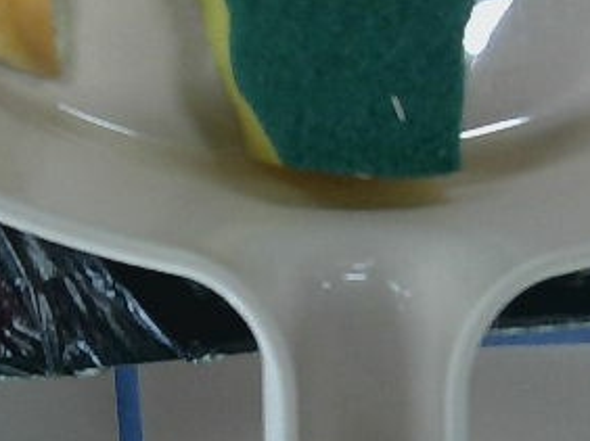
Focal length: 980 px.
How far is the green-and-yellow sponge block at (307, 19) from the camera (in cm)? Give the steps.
True size ≈ 5.0 cm
Edges: (206, 19), (465, 19)
Apparent size = 465 - 206 = 259 px
Distance from the camera = focal length · true size / apparent size = 980 · 5.0 / 259 = 18.9 cm
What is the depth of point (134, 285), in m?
0.292
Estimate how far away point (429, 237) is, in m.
0.164
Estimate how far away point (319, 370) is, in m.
0.151
